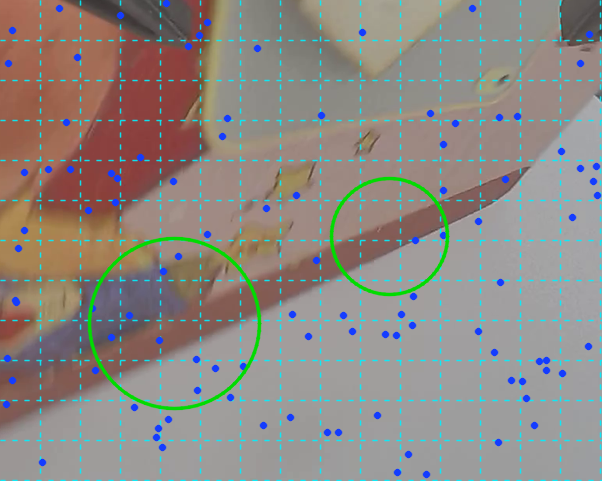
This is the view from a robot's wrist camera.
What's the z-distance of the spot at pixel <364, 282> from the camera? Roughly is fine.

Somewhere near 0.50 m.

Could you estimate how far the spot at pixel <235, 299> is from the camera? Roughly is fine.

I'd estimate 0.39 m.

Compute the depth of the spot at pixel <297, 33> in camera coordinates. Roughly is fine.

The camera is 0.17 m from the spot at pixel <297, 33>.

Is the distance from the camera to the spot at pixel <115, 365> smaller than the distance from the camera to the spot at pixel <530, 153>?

yes

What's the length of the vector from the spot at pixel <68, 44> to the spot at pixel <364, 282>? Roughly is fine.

The distance is about 0.43 m.

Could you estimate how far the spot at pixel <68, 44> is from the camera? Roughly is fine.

Estimated at 0.12 m.

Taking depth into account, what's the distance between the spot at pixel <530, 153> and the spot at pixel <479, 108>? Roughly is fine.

They're about 0.27 m apart.

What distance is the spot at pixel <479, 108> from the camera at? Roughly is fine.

I'd estimate 0.32 m.

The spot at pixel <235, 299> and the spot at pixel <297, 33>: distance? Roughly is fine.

Around 0.27 m, point to point.

